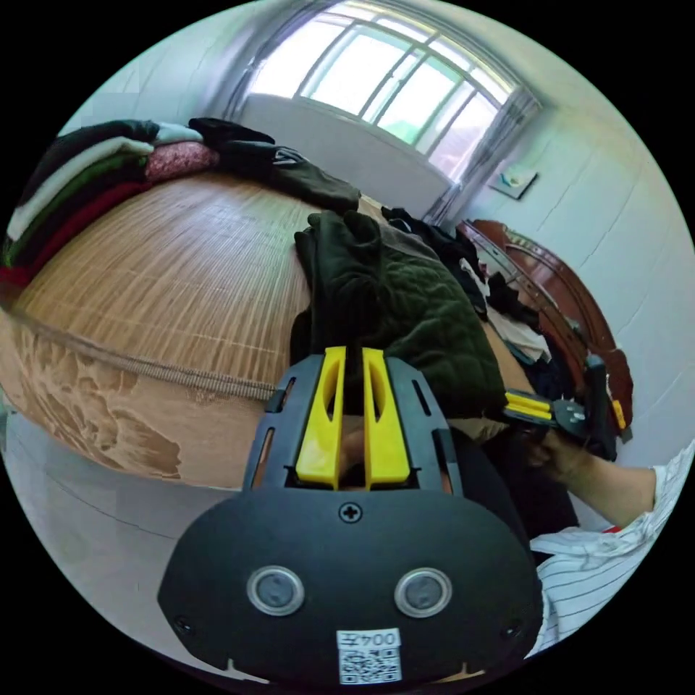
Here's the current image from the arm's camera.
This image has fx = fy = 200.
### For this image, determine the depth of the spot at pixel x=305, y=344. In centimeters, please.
20.7 centimeters.

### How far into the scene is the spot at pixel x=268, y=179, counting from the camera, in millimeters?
557 millimeters.

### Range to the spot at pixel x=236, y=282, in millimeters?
242 millimeters.

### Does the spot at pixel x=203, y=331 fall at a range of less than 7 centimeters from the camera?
Nope.

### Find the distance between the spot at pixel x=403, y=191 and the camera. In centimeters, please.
210.2 centimeters.

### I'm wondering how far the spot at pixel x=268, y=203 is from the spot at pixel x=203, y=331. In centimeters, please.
50.0 centimeters.

